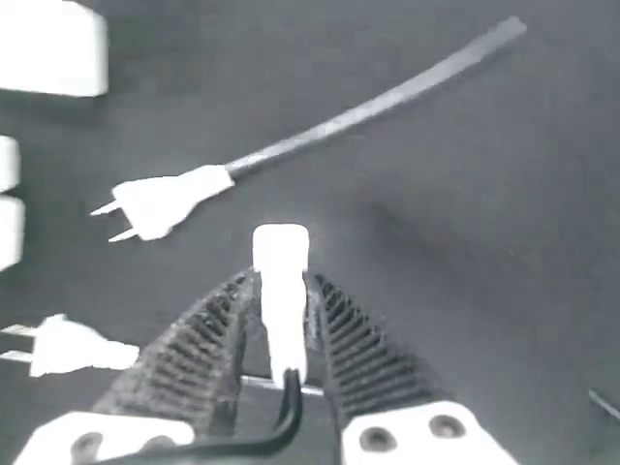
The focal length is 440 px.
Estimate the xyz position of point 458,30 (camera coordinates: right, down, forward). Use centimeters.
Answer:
(6.1, -7.7, 17.5)

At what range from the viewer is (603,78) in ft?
0.598

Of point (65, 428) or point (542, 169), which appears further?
point (542, 169)

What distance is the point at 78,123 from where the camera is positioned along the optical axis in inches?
6.90

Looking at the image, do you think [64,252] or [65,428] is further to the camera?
[64,252]

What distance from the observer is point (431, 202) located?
0.627 ft

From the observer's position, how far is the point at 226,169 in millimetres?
182

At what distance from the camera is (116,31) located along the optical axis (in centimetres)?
16.8

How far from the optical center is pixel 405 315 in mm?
203

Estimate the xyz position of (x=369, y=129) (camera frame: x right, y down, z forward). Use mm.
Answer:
(27, -40, 182)

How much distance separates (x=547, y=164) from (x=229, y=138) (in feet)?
0.446

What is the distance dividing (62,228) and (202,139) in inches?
2.76

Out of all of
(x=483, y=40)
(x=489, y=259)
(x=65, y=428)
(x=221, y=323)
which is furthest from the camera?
(x=489, y=259)

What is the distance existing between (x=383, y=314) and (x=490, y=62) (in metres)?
0.116

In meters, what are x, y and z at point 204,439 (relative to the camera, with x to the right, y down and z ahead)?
(-0.017, 0.036, 0.076)

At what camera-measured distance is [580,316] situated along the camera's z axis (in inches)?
8.21

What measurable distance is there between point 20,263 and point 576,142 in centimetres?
24.2

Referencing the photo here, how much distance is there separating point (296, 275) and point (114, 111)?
104 millimetres

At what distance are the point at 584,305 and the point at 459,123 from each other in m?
0.107

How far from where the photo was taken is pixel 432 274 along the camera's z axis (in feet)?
0.653

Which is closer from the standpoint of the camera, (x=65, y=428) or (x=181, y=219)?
(x=65, y=428)

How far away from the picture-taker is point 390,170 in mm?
187

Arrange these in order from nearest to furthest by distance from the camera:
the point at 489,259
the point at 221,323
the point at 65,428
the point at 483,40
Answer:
the point at 65,428, the point at 221,323, the point at 483,40, the point at 489,259
